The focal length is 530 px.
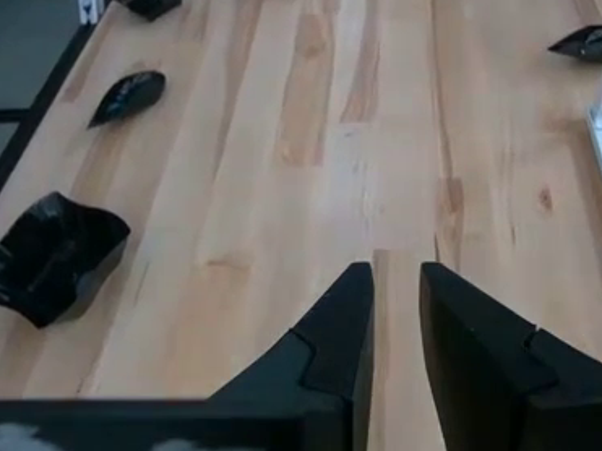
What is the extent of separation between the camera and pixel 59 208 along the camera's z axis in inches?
15.92

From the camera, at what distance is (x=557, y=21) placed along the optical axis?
48.9 cm

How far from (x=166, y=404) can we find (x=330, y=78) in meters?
0.480

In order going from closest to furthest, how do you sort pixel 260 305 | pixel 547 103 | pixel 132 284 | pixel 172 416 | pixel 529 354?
1. pixel 172 416
2. pixel 529 354
3. pixel 260 305
4. pixel 132 284
5. pixel 547 103

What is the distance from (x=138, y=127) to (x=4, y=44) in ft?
7.559

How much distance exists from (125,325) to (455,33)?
1.293 feet

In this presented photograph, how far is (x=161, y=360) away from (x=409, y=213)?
0.198 meters

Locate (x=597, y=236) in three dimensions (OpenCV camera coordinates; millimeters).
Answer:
(206, 8, 348)

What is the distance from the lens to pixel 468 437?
0.077 m

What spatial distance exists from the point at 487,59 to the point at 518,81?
0.041 m

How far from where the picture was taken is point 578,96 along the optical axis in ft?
1.402

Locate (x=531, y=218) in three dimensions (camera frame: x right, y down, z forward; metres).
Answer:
(0.166, -0.005, 0.366)

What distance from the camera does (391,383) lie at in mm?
317

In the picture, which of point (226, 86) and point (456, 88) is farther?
point (226, 86)

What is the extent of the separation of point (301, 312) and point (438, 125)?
0.198 metres

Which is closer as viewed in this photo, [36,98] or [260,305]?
[260,305]

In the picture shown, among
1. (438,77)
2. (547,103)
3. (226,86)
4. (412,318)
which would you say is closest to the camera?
(412,318)

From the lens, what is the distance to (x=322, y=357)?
0.068m

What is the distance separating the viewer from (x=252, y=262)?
38.7cm

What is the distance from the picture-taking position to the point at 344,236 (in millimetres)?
386

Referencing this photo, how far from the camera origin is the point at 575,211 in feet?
1.188

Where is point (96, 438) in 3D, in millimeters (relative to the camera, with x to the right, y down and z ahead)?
(-14, 14, 38)

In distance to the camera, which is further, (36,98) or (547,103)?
(36,98)
